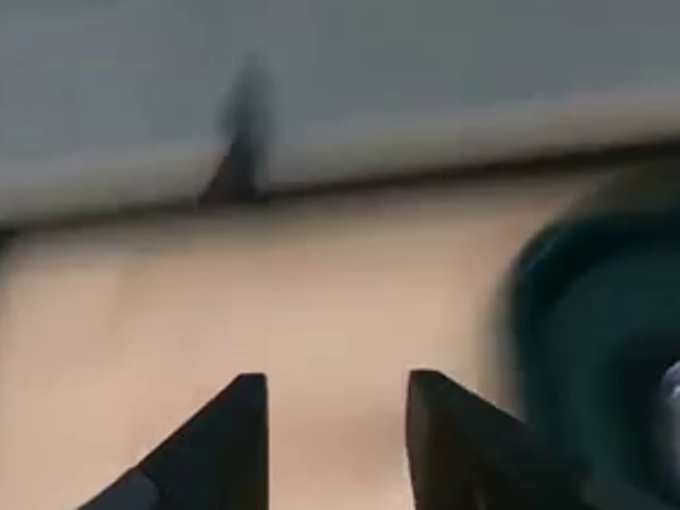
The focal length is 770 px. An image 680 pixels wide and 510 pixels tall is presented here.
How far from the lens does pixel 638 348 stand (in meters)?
0.307

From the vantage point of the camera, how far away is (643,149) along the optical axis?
34.0cm

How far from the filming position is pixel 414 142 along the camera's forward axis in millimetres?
365

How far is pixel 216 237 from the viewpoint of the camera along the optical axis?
366 millimetres

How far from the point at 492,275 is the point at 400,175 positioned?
0.066 metres

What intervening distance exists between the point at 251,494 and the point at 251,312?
0.880 feet

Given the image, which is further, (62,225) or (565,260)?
(62,225)

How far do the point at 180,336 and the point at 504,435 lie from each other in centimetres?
27.6

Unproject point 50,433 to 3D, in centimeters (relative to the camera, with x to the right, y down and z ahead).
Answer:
(-13.0, 8.0, 33.1)

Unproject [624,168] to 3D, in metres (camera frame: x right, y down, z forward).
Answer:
(0.122, -0.037, 0.344)

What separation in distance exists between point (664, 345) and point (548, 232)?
0.209ft

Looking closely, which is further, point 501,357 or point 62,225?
point 62,225

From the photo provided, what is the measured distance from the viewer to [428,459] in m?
0.092

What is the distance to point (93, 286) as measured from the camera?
14.30 inches

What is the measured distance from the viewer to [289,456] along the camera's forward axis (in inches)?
12.24

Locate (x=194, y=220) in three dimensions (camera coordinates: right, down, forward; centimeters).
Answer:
(-7.2, -1.7, 37.2)

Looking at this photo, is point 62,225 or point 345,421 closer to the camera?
point 345,421

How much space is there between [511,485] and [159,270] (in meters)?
0.308

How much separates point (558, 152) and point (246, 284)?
151mm

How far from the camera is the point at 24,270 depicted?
0.374m

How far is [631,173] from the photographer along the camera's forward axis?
0.342 meters
